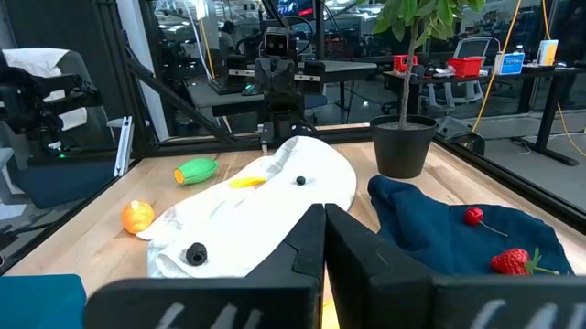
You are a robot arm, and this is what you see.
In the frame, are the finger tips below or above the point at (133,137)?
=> The finger tips appear below the point at (133,137) in the frame.
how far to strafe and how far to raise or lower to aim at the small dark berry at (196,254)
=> 12.3cm left and 15.0cm down, roughly.
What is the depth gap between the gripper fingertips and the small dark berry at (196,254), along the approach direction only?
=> 17.4cm along the approach axis.
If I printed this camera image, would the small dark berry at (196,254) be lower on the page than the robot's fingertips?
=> Yes.
